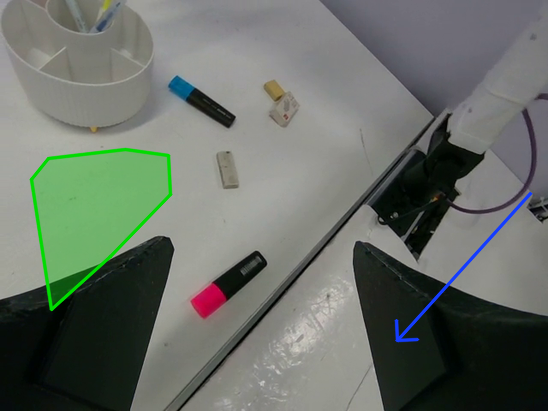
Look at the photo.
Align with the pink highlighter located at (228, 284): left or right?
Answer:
Left
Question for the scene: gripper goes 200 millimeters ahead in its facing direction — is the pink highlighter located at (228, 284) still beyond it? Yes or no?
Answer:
No
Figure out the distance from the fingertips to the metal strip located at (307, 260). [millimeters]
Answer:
About 330 millimeters
